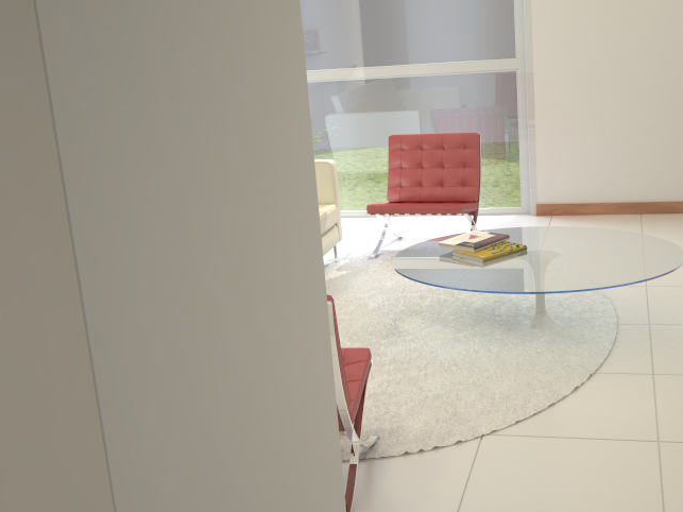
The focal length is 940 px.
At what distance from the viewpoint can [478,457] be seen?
3681 millimetres

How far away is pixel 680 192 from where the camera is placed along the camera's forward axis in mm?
7307

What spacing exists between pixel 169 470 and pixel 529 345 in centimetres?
377

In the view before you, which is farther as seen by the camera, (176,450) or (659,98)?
(659,98)

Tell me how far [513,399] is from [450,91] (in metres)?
4.05

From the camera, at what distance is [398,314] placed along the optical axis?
215 inches

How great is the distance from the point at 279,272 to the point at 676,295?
170 inches

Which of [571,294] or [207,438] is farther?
[571,294]

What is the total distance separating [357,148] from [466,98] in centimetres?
103

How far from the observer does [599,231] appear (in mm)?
5365

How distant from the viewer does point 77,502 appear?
110cm

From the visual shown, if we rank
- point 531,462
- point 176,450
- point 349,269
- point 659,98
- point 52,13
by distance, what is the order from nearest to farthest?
point 52,13, point 176,450, point 531,462, point 349,269, point 659,98

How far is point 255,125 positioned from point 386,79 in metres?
6.45

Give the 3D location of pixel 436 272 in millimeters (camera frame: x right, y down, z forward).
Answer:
(487, 84, 4815)

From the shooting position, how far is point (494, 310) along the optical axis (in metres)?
5.37

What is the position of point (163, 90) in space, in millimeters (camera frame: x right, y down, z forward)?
(-225, -209, 1201)

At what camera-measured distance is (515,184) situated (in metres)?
7.73

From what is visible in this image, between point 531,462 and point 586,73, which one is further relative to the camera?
point 586,73

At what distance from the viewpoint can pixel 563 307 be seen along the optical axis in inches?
209

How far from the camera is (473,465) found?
11.9 feet

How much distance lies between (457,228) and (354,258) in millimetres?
1093

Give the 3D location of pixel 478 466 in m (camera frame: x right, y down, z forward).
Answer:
(0.53, 0.81, 3.60)

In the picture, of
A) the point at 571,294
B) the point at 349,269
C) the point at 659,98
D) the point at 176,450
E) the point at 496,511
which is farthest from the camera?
the point at 659,98
